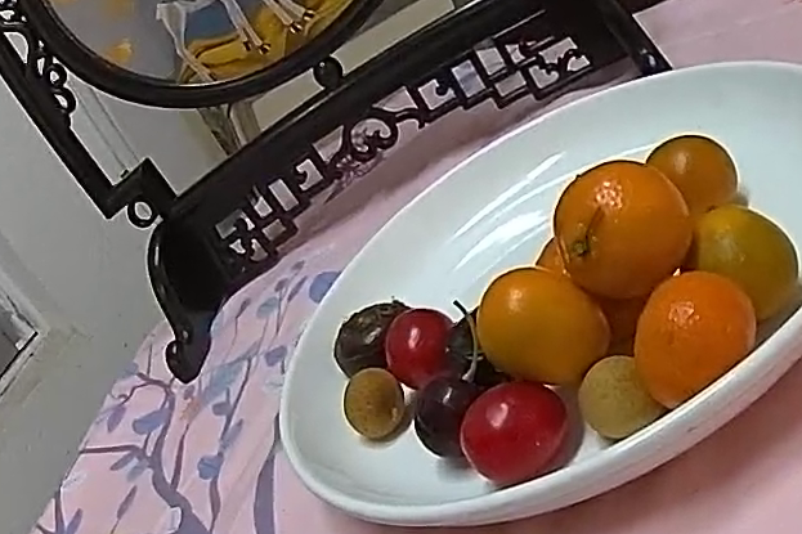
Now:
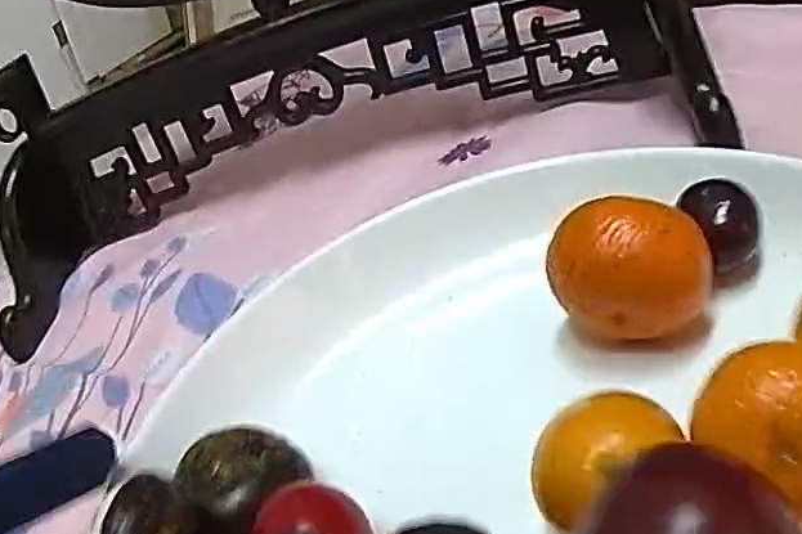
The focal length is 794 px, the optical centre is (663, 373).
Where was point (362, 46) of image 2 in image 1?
[403, 92]
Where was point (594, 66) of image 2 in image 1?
[571, 64]
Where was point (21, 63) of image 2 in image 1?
[145, 165]
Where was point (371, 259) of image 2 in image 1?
[439, 204]
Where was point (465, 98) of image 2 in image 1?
[486, 111]
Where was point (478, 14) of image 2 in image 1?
[479, 49]
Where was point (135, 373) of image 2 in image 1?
[289, 340]
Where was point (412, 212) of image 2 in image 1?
[459, 171]
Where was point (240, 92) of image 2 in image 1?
[321, 146]
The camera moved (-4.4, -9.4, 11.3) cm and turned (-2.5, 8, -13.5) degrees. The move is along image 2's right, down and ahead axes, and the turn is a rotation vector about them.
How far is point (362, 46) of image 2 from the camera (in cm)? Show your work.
Same point in image 1: (403, 92)
Lens distortion: too large to triangulate
Depth by eye ≈ 34.3 cm
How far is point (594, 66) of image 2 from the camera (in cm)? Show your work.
Same point in image 1: (571, 64)
Lens distortion: too large to triangulate
Depth by eye ≈ 37.0 cm
